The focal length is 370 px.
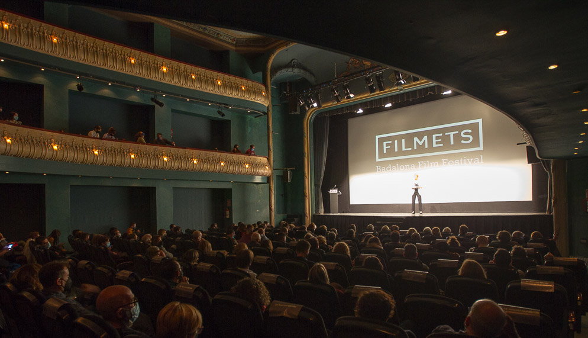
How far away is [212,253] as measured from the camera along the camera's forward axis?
17.9ft

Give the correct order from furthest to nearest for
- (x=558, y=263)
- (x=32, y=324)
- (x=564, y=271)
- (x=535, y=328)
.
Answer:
(x=558, y=263) → (x=564, y=271) → (x=32, y=324) → (x=535, y=328)

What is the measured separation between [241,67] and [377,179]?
8248mm

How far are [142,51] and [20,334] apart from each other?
1165cm

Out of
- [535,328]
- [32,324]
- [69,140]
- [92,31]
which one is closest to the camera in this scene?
[535,328]

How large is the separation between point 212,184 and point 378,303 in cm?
1437

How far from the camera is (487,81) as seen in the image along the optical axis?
163 inches

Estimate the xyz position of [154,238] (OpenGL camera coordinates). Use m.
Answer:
(-2.59, -1.28, -6.86)

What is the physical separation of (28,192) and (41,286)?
10.2 m

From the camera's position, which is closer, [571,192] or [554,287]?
[554,287]

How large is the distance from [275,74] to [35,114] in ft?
32.5

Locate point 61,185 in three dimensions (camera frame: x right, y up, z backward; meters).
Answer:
(-7.33, -0.52, -11.68)

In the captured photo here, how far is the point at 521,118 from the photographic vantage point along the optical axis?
6113 millimetres

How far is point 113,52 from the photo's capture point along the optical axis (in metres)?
12.1

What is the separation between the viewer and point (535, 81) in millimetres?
4141

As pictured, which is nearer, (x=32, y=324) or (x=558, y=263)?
(x=32, y=324)

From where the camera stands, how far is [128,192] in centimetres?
1438

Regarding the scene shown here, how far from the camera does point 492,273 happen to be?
13.3 ft

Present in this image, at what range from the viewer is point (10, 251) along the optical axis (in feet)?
21.8

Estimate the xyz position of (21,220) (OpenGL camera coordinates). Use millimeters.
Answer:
(-8428, -1589, -11453)

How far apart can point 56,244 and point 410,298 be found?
864cm

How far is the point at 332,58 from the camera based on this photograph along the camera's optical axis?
17.3 m

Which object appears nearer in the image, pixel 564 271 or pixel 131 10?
pixel 131 10
